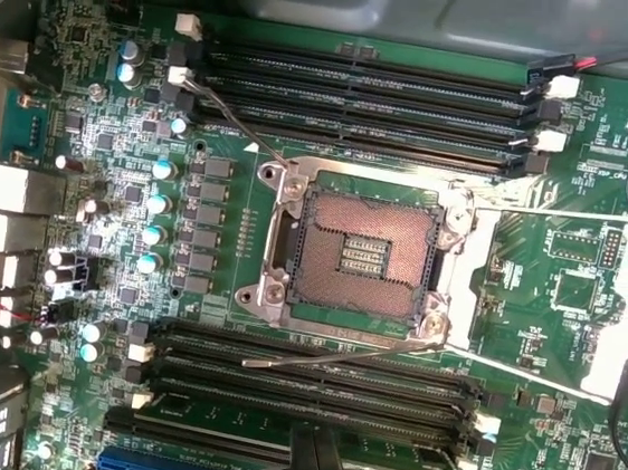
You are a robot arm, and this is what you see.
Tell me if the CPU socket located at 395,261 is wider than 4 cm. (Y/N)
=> Y
